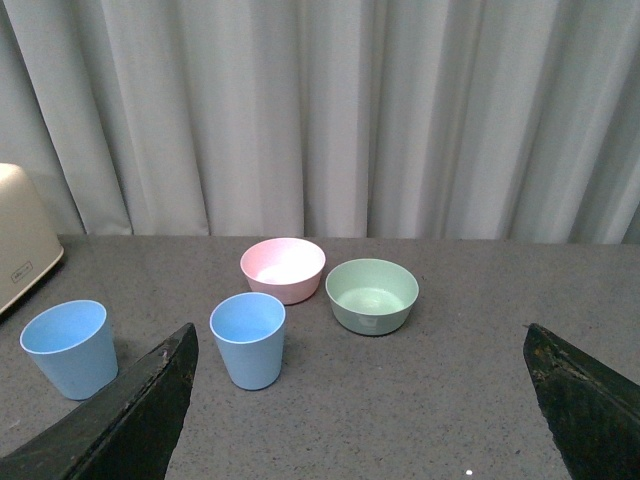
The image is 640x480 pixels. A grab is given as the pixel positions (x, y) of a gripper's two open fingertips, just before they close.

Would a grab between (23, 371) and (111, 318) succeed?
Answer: Yes

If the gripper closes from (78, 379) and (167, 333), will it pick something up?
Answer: No

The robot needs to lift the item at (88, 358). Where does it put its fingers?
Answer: [[21, 365], [119, 324]]

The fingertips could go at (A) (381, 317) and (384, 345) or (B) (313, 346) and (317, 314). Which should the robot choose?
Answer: A

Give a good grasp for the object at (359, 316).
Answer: [[328, 310], [370, 343]]

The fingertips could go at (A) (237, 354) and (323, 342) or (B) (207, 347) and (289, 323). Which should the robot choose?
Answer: B

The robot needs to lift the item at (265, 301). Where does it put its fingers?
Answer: [[207, 343], [292, 329]]

